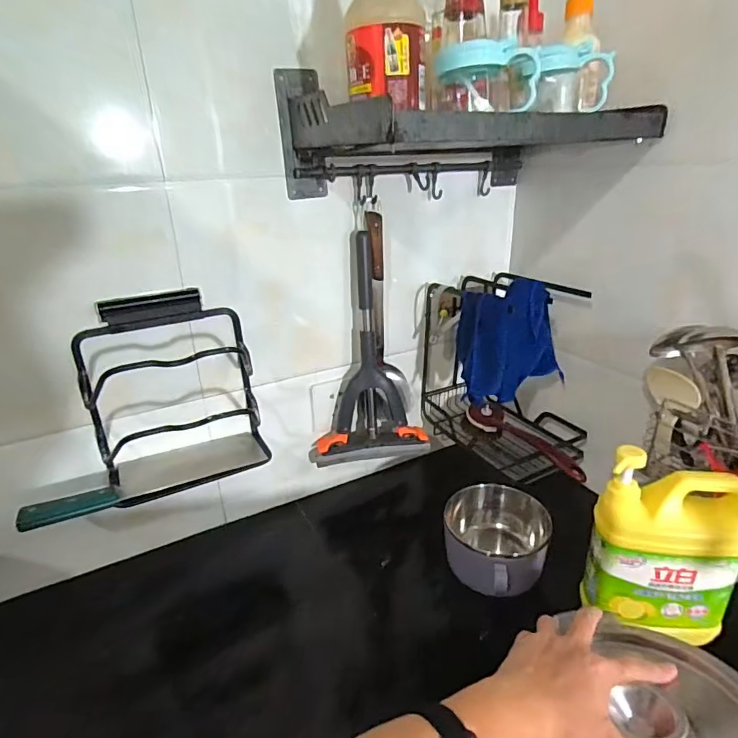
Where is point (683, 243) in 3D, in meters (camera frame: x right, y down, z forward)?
(0.418, -0.166, 0.637)

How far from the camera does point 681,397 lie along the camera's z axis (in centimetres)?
61.2

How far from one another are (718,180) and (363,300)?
18.78 inches

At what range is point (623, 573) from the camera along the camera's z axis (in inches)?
20.93

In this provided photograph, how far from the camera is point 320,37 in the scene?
612 millimetres

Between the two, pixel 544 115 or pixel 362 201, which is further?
pixel 362 201

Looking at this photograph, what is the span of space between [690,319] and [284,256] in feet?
1.871

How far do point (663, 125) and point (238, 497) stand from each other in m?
0.805

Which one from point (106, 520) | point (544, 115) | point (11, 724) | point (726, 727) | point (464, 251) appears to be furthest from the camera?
point (464, 251)

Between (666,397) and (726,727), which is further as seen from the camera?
(666,397)

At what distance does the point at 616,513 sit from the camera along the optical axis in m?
0.521

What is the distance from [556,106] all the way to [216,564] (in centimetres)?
81.4

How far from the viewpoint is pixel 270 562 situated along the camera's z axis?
0.842 m

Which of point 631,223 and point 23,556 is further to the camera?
point 23,556

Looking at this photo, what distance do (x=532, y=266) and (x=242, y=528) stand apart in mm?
680

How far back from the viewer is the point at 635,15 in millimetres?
601

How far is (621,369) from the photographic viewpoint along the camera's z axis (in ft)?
2.477

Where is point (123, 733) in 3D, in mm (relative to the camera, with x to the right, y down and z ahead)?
(-347, 516, 677)

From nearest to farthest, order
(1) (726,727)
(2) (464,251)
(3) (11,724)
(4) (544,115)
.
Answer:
(1) (726,727)
(4) (544,115)
(3) (11,724)
(2) (464,251)

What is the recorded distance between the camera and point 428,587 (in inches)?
38.94

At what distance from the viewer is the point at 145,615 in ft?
2.376

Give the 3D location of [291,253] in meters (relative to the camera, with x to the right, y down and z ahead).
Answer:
(-0.115, -0.171, 0.704)

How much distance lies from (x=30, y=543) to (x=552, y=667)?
808 millimetres
